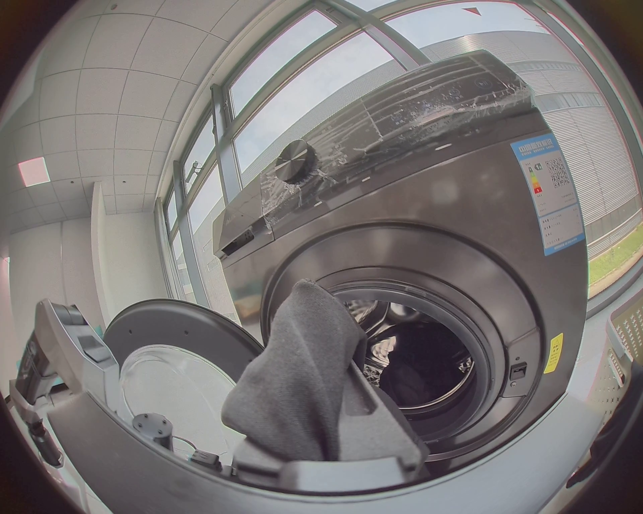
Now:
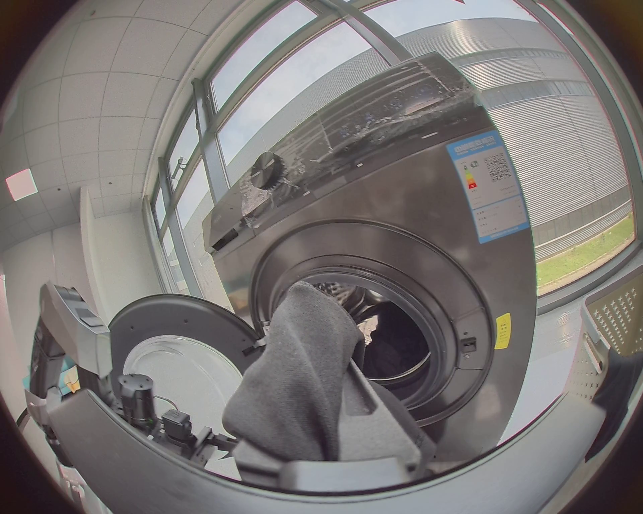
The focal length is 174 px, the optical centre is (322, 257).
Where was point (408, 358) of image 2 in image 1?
[432, 383]
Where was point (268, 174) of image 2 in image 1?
[298, 165]
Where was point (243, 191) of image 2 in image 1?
[264, 187]
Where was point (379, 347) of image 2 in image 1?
[400, 370]
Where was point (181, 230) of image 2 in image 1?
[191, 234]
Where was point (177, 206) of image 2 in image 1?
[189, 211]
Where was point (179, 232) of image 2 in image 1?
[189, 236]
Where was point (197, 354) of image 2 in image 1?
[196, 371]
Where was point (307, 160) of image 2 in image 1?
[349, 149]
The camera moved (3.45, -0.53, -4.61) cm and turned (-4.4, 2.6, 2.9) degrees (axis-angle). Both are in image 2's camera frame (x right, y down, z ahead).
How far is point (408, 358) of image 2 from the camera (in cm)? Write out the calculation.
Same point in image 1: (432, 383)
Lens distortion: too large to triangulate
Estimated depth ~ 40.5 cm
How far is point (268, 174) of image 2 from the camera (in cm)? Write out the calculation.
Same point in image 1: (298, 165)
Lens distortion: too large to triangulate
Estimated depth ~ 23.0 cm
